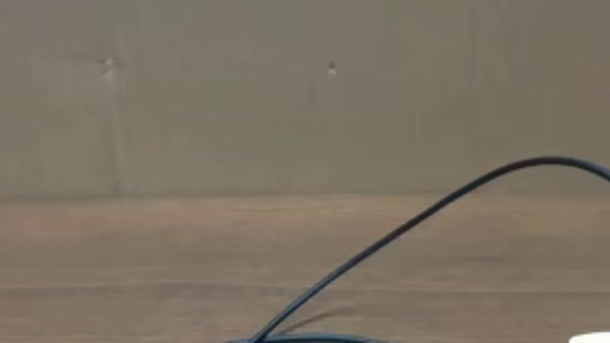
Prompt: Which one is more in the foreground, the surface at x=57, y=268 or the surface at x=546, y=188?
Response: surface at x=57, y=268

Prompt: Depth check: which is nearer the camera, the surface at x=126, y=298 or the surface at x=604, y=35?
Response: surface at x=126, y=298

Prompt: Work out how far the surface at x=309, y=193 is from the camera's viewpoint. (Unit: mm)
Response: 641

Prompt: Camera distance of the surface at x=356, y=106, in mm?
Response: 613

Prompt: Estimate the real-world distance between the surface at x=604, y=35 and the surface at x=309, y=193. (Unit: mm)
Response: 281

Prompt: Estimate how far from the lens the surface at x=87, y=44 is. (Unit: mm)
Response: 599

